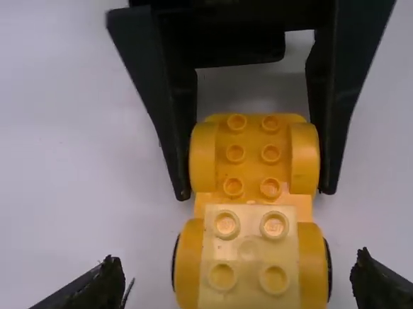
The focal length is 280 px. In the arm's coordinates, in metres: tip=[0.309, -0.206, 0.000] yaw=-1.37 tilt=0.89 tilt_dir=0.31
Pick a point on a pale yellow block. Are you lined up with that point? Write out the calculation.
Pale yellow block: pixel (250, 272)
Going straight down, the gripper lands at: (234, 272)
Gap right in the picture ≈ 0.005 m
Gap up in the picture ≈ -0.001 m
Picture right, in the arm's axes = (cos(yaw), sin(yaw)) = (cos(-1.37), sin(-1.37)) = (0.199, -0.980)
Picture up, in the arm's axes = (-sin(yaw), cos(yaw)) = (0.980, 0.199)
Move = gap right · picture right + gap up · picture up = 0.005 · (0.199, -0.980) + (-0.001) · (0.980, 0.199) = (0.000, -0.005) m
Goal = tip + move = (0.309, -0.206) + (0.000, -0.005) = (0.309, -0.211) m
Distance to move = √(0.000² + (-0.005)²) = 0.005 m
Lined up (within 0.02 m)? 0.005 < 0.02, so yes
